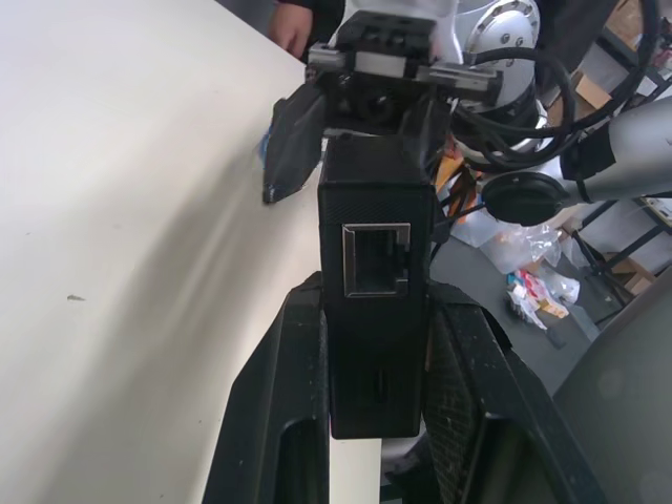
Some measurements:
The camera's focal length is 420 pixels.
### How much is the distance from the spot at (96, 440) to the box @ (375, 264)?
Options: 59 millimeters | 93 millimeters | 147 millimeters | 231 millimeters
147 millimeters

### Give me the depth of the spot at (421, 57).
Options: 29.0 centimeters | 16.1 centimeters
16.1 centimeters

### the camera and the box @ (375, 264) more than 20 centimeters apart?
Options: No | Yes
No

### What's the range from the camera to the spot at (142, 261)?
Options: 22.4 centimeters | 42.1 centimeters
22.4 centimeters

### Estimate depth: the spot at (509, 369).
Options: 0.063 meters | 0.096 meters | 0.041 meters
0.063 meters

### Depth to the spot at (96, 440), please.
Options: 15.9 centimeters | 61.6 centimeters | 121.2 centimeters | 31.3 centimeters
15.9 centimeters

